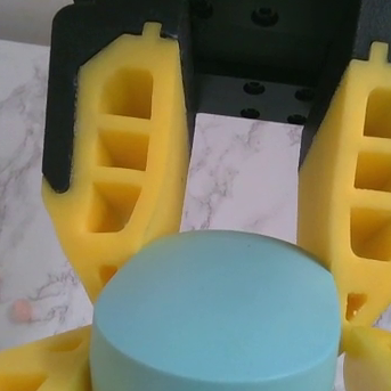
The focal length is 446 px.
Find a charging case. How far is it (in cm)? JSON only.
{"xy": [217, 315], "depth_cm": 6.6}
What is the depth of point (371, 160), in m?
0.092
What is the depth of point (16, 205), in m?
0.477
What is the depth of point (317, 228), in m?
0.095
